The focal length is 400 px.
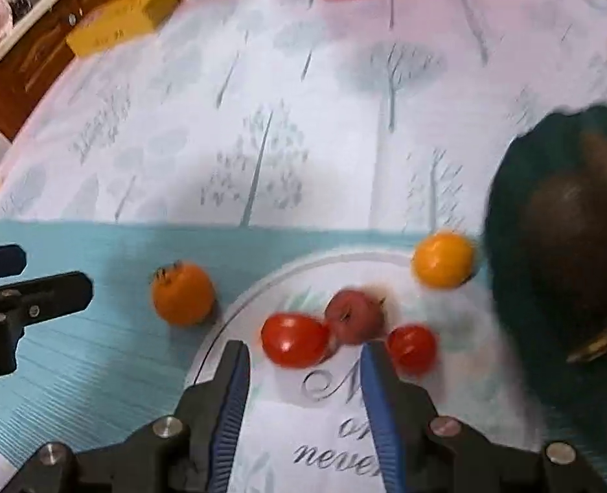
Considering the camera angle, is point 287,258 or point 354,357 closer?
point 354,357

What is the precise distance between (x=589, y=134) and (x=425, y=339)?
178 millimetres

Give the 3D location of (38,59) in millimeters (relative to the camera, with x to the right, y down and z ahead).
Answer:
(-979, -691, 1103)

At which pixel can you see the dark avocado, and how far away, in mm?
[578,249], 152 mm

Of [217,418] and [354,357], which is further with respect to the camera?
[354,357]

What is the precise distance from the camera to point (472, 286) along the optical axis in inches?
8.31

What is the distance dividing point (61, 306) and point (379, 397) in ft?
0.44

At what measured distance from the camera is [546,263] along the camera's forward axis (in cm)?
16.7

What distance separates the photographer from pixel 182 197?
0.994 feet

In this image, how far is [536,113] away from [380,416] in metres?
0.27

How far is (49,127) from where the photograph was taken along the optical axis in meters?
0.45

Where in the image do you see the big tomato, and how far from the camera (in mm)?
(293, 338), 196 mm

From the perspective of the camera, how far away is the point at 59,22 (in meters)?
1.16

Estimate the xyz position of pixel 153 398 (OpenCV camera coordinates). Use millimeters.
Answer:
(-95, 97, 227)

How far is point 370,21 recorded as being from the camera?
36.5 centimetres

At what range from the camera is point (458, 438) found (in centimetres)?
7.2

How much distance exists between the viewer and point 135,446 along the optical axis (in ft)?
0.23

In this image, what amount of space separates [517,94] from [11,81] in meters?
1.45

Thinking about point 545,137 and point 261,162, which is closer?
point 545,137
